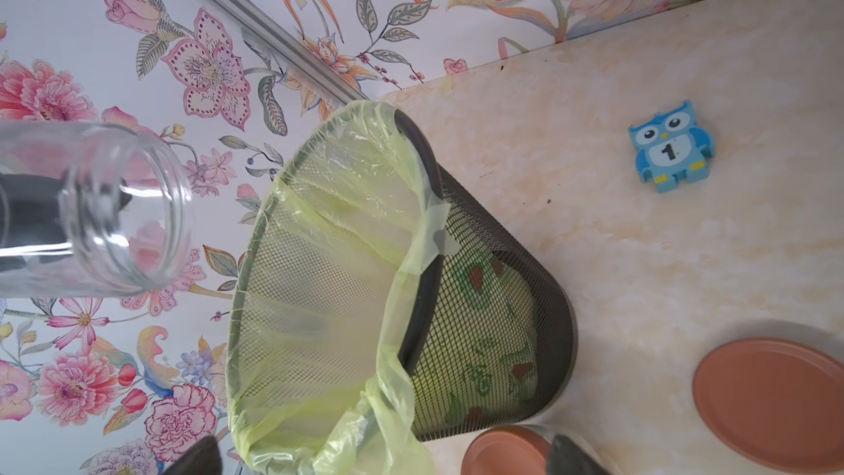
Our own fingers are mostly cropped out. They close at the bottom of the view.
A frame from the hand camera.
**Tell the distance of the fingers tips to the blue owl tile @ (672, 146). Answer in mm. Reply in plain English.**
The distance separating the blue owl tile @ (672, 146) from the fingertips is 370mm.

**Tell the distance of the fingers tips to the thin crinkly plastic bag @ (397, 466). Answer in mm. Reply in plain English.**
The distance separating the thin crinkly plastic bag @ (397, 466) from the fingertips is 43mm.

